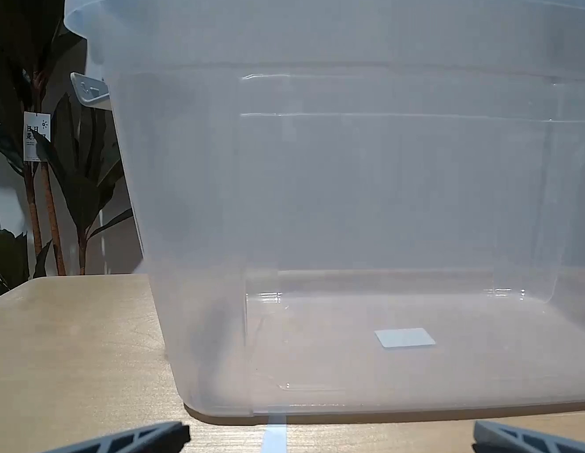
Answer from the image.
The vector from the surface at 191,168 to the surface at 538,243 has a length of 175 mm.
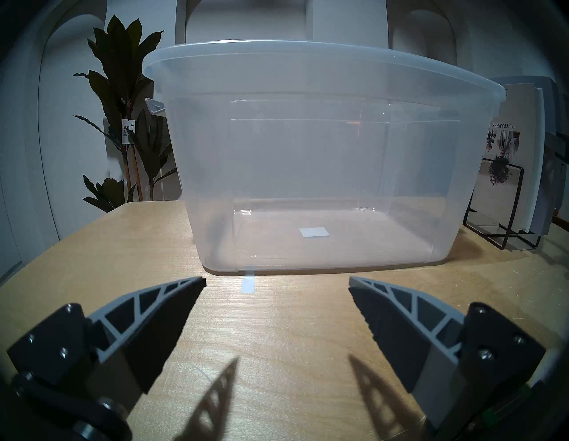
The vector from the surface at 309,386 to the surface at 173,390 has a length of 92 mm.
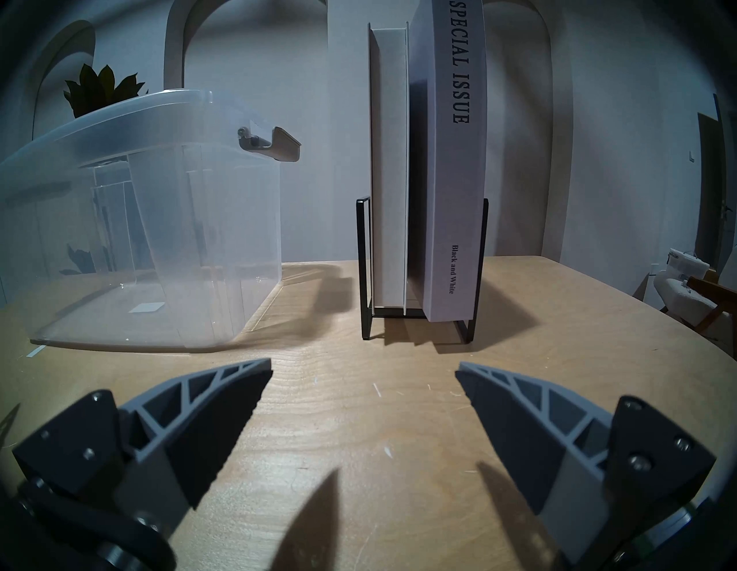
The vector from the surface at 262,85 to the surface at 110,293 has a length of 1506 mm.
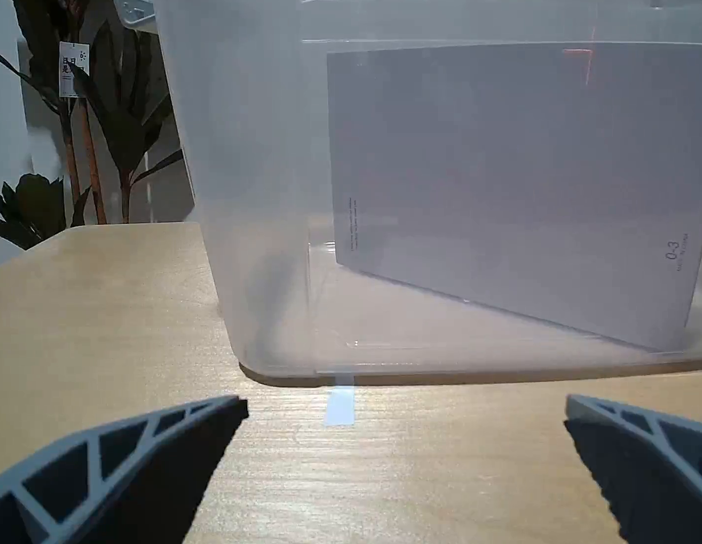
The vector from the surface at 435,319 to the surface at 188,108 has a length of 148 mm.
